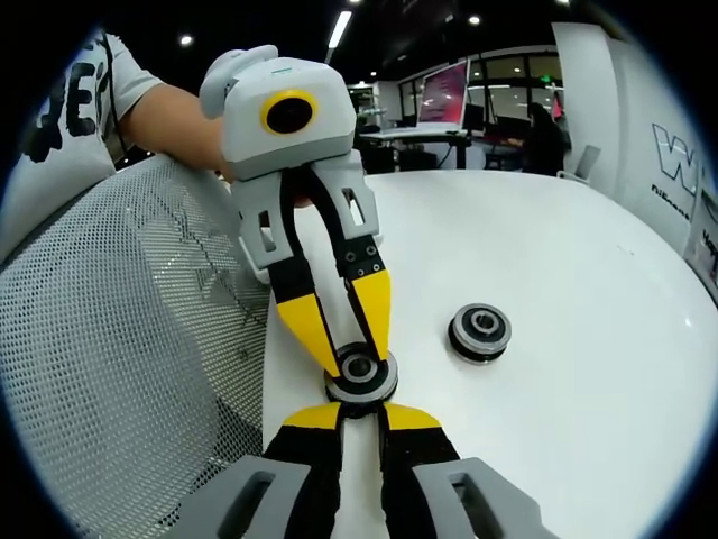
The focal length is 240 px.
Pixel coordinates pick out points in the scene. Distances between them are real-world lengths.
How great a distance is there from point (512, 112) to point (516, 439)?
13.188 ft

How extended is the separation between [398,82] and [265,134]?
218.61 inches

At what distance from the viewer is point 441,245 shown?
10.01 inches

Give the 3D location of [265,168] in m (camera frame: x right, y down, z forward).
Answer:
(-0.053, -0.064, 0.112)

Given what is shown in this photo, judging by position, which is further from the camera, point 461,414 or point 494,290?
point 494,290

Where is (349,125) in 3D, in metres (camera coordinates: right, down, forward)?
(-0.006, -0.080, 0.099)

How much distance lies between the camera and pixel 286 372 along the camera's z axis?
0.485 feet

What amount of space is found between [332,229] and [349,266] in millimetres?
29

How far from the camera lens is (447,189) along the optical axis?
0.420m

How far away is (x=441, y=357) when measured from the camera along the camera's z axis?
0.146 meters

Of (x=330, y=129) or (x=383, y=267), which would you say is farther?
(x=383, y=267)

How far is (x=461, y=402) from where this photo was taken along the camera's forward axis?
0.391 feet

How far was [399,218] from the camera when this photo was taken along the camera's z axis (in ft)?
1.044

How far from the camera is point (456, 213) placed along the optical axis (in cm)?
32.3

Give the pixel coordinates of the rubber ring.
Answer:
(361, 395)

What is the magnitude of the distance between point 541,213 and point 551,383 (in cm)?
35.1

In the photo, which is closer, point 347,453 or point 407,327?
point 347,453

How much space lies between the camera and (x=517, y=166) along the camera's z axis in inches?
59.86
